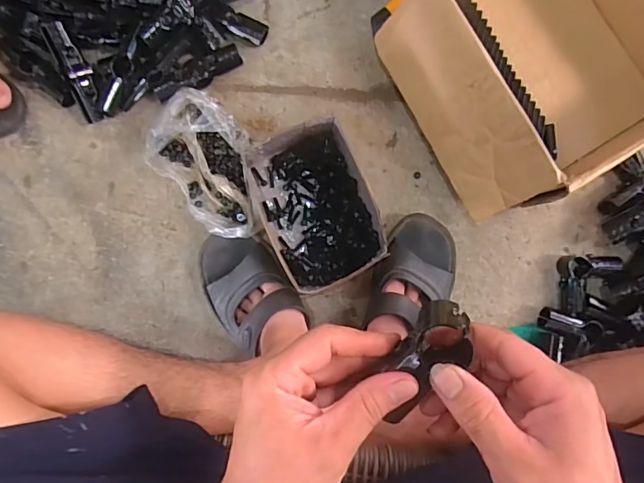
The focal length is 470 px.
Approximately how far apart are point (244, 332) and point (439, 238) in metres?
0.30

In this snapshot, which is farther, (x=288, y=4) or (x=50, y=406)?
(x=288, y=4)

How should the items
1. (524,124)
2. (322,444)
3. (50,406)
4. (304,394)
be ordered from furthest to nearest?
(524,124) → (50,406) → (304,394) → (322,444)

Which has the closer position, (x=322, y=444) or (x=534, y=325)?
(x=322, y=444)

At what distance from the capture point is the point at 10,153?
2.180 ft

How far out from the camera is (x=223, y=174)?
66.4 cm

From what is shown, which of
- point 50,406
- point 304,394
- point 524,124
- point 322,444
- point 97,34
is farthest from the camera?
point 97,34

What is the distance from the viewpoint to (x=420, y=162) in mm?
698

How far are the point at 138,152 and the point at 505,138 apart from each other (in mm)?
499

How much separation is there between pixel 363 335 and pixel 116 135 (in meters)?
0.55

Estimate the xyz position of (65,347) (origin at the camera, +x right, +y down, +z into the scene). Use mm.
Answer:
(-204, 84, 373)

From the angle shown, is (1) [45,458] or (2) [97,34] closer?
(1) [45,458]

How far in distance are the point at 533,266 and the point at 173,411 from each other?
0.53 m

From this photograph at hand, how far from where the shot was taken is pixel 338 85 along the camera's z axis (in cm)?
70.4

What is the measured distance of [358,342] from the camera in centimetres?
29.1

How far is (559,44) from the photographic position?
72.5 centimetres

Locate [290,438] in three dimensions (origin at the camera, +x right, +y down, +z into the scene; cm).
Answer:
(-1.8, 10.9, 26.0)

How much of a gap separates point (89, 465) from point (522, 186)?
1.799 ft

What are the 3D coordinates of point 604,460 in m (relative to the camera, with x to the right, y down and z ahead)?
(0.151, 0.117, 0.250)

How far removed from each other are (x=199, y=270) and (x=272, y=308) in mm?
129

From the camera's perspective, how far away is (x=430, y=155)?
69.6 cm

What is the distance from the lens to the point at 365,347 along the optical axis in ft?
0.96

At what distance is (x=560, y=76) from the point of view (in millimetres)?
715
